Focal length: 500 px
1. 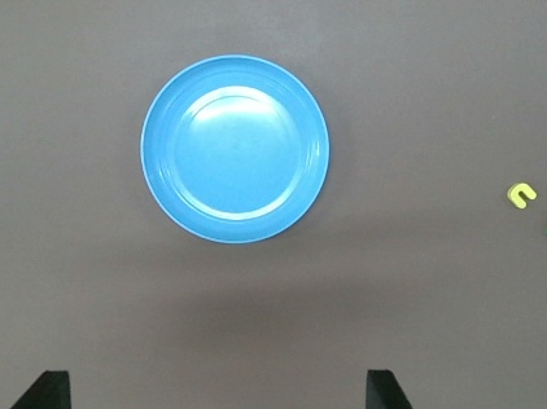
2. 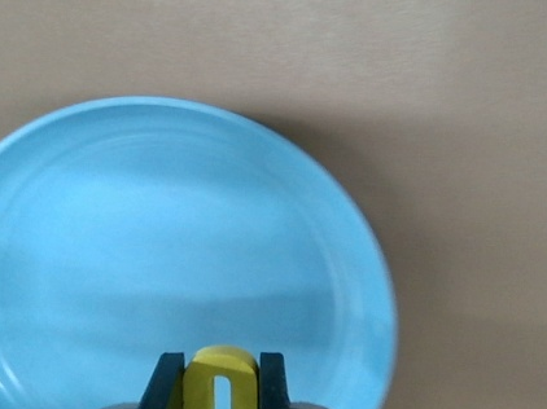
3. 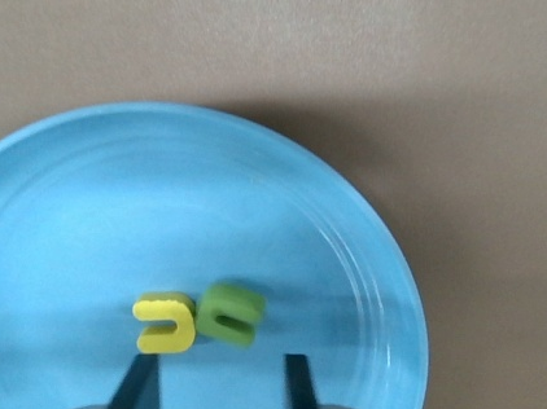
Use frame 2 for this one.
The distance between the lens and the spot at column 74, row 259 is 0.221 m.
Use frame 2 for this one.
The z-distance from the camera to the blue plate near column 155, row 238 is 0.219 m.
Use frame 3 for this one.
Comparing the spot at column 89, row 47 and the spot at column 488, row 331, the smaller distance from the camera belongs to the spot at column 89, row 47.
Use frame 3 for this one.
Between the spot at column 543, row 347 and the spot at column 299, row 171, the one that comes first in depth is the spot at column 299, row 171.
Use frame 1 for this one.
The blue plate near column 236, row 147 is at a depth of 0.540 m.
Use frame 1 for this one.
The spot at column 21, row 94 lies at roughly 0.534 m from the camera.
